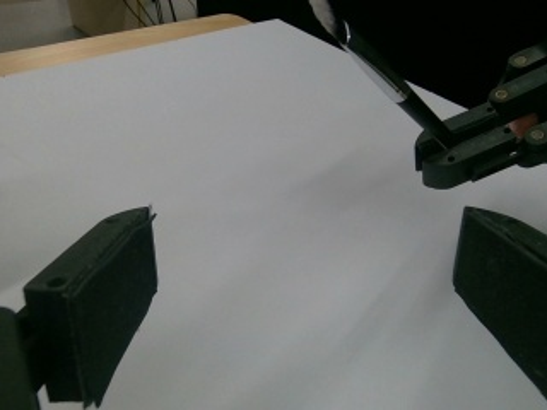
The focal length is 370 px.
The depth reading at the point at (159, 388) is 17.8 cm.
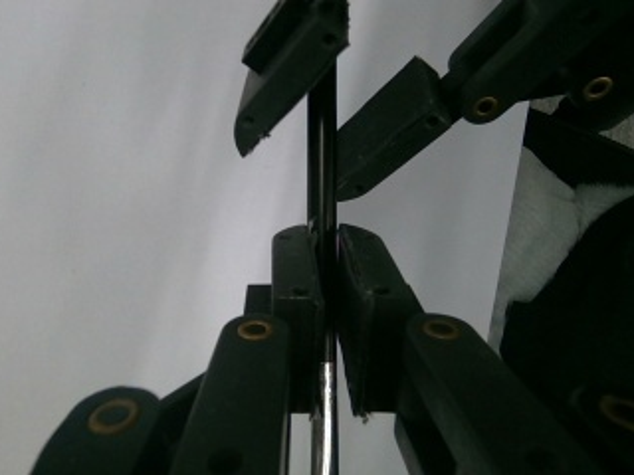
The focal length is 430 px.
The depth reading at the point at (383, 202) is 19.1 cm.
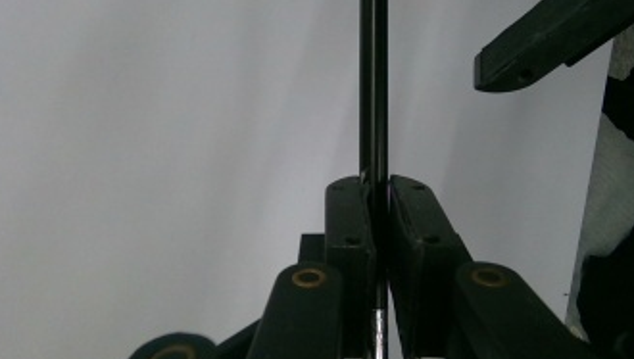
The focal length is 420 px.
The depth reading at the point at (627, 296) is 28.4 cm.
